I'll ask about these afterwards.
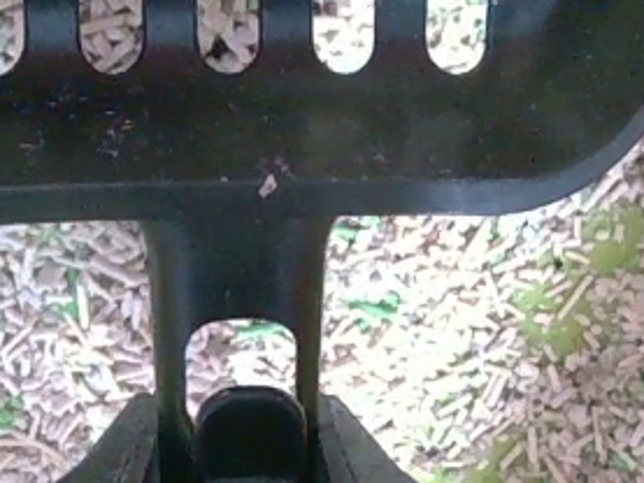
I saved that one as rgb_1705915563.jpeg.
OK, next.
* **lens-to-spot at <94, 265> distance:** 171 mm.
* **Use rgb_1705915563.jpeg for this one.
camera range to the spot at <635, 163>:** 186 mm.
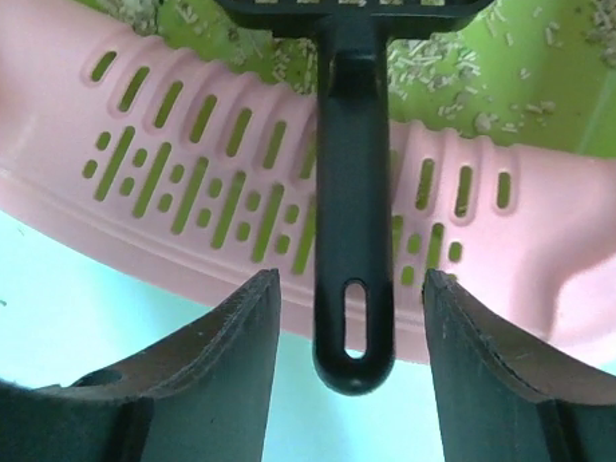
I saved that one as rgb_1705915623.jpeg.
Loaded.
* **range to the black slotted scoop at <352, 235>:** 146 mm.
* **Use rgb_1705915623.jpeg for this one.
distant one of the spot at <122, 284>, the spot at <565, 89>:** The spot at <122, 284>.
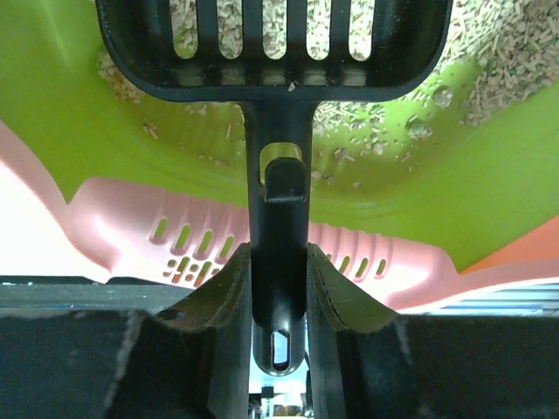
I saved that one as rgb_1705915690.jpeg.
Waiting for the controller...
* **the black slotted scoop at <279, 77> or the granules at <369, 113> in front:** The black slotted scoop.
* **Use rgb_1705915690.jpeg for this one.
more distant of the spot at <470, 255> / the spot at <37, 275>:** The spot at <37, 275>.
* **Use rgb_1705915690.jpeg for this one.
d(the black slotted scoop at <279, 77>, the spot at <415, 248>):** 154 mm.
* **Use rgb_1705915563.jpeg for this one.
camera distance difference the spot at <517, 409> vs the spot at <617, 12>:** 79 mm.
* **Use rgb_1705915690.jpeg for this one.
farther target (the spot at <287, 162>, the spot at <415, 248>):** The spot at <415, 248>.
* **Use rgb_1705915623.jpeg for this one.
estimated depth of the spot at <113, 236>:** 177 mm.
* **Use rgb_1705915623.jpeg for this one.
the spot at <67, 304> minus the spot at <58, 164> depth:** 106 mm.
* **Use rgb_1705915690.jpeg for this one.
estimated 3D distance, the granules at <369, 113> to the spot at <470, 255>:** 108 mm.
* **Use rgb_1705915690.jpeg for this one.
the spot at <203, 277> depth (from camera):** 203 mm.
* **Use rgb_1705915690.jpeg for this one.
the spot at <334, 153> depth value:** 247 mm.
